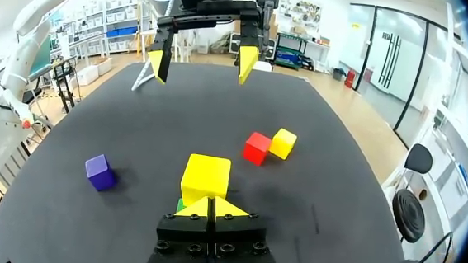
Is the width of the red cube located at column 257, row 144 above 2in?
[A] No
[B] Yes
A
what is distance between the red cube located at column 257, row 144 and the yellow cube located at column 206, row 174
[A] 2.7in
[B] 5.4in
B
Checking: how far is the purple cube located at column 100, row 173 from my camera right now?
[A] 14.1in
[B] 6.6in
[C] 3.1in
B
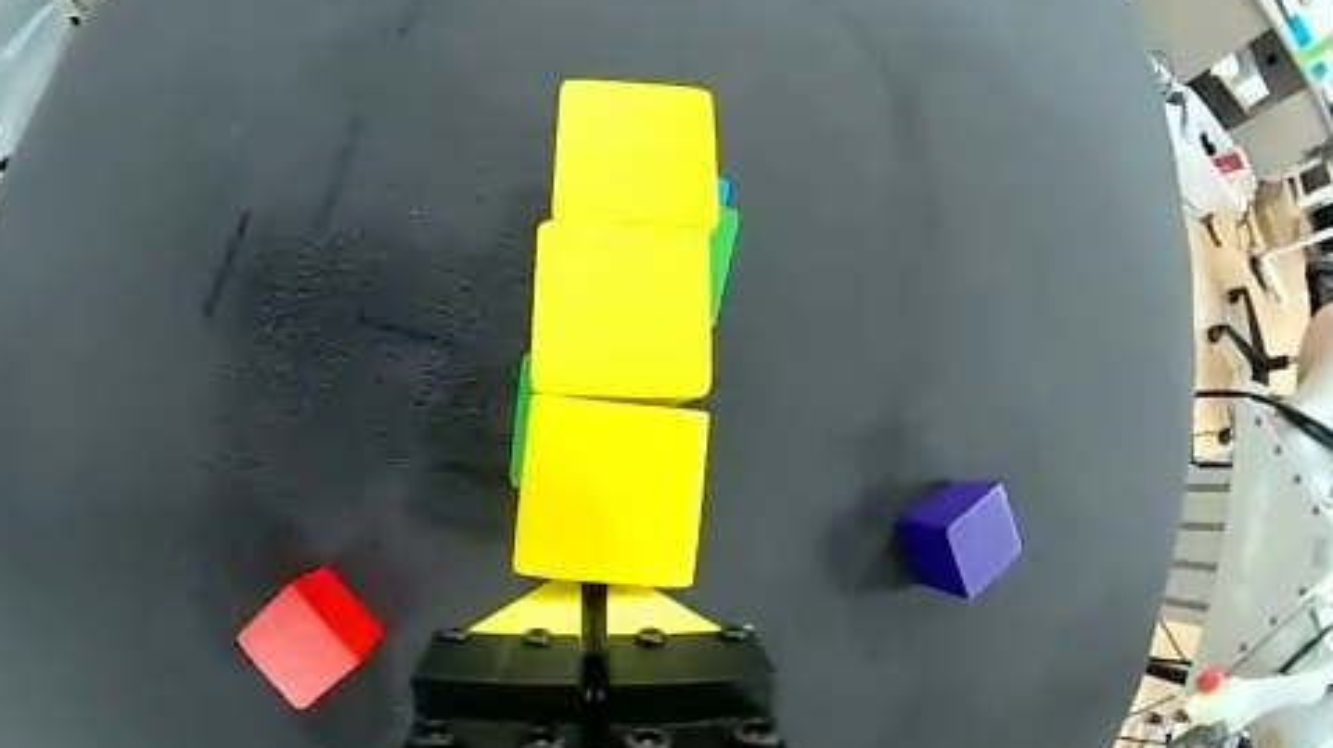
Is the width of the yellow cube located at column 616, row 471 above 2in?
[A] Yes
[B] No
B
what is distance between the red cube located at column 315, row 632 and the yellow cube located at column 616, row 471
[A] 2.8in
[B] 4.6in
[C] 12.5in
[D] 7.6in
B
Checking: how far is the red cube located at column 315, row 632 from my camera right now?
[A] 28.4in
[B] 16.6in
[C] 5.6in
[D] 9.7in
C
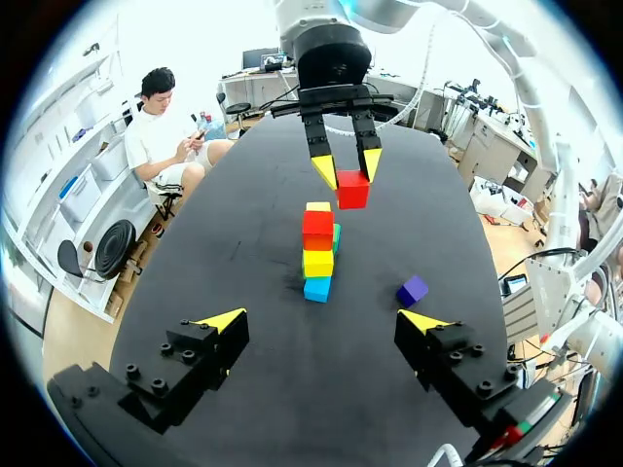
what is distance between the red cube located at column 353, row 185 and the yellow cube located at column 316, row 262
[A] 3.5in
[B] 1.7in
A
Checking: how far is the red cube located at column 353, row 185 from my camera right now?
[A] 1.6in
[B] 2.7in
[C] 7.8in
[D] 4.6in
C
